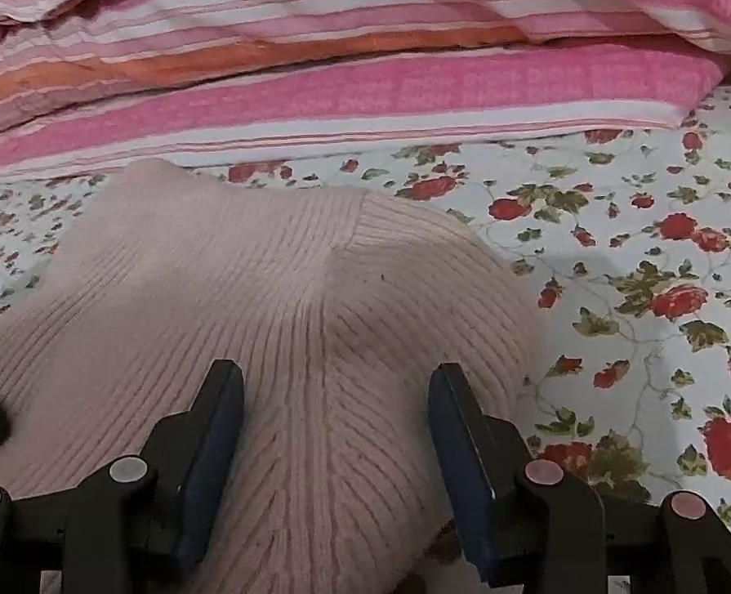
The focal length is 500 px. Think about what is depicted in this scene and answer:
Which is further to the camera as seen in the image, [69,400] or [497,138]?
[497,138]

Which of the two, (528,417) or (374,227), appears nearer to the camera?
(528,417)

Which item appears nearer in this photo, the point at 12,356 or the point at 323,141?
the point at 12,356

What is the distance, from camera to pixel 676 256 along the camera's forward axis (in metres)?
0.172

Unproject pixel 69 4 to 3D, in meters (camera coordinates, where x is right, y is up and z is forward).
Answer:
(-0.299, 0.290, 0.380)

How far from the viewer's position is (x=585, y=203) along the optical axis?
0.691 ft

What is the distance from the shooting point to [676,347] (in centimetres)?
14.2

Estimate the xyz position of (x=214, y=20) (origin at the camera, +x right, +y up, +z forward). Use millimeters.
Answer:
(-117, 215, 339)

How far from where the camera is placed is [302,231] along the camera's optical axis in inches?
7.69

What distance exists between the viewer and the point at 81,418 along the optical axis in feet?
0.414

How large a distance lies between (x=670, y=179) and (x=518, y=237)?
9.0 cm

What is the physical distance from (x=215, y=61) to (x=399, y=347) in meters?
0.344

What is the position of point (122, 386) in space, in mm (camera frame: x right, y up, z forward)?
(-72, -28, 136)

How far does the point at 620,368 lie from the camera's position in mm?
144

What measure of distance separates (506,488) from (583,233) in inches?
5.81

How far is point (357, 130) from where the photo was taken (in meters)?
0.300

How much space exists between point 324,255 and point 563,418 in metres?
0.098

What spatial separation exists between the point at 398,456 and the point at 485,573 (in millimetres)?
43

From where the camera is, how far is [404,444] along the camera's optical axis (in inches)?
4.45

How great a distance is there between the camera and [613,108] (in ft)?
0.809

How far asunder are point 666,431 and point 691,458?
12mm

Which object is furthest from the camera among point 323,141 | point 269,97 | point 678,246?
point 269,97

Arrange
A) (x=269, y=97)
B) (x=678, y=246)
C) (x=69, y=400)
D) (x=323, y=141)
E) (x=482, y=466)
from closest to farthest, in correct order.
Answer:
1. (x=482, y=466)
2. (x=69, y=400)
3. (x=678, y=246)
4. (x=323, y=141)
5. (x=269, y=97)
